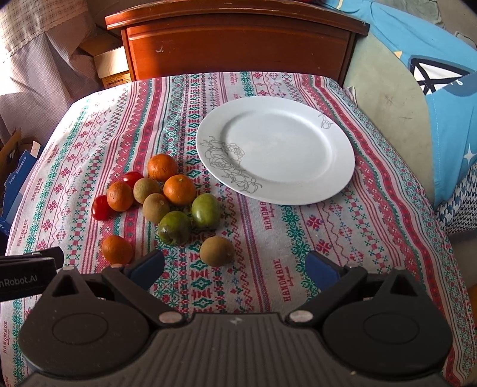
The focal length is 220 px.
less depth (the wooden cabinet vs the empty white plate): The empty white plate
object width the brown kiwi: 2.9 cm
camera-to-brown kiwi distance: 17.1 cm
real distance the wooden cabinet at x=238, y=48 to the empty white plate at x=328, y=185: 29.8 cm
